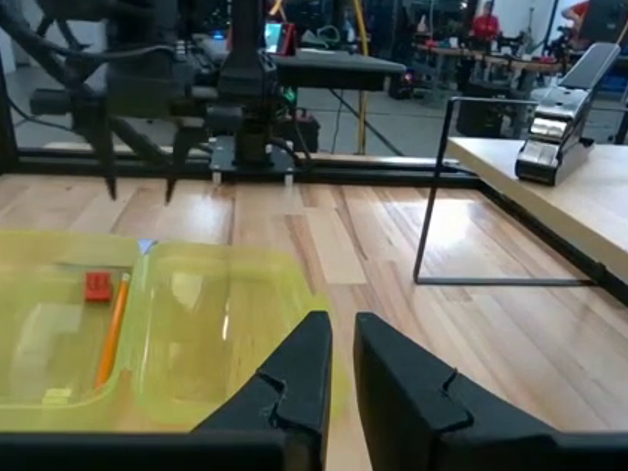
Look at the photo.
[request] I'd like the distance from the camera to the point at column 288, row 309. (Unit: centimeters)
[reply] around 43.1 cm
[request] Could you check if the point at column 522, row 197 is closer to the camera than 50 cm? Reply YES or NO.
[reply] YES
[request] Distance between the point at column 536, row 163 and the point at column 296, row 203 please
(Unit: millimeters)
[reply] around 408 mm
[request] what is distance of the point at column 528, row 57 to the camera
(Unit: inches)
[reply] around 157.9 in
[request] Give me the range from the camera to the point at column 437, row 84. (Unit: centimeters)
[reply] around 451.5 cm
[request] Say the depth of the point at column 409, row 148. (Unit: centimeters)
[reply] around 315.0 cm
